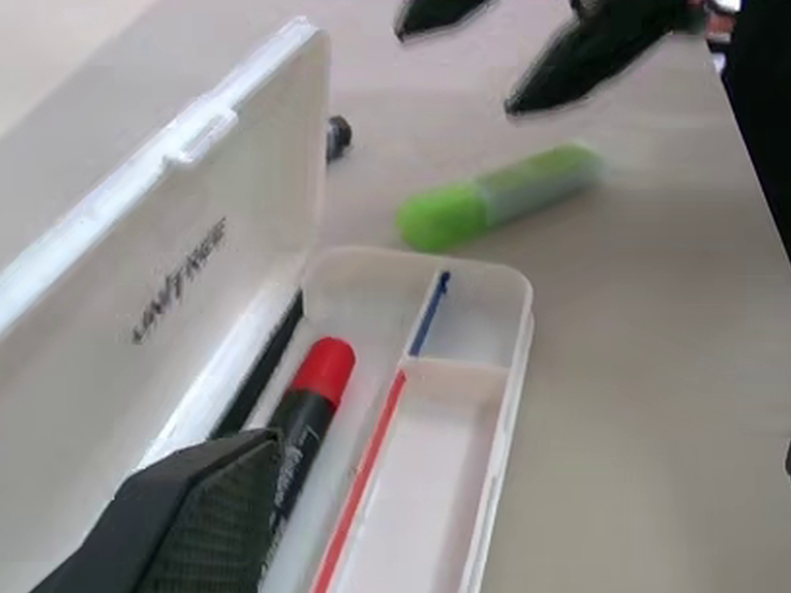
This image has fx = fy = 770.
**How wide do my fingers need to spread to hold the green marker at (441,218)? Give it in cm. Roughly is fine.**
2 centimetres

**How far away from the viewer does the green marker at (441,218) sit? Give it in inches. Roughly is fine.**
13 inches

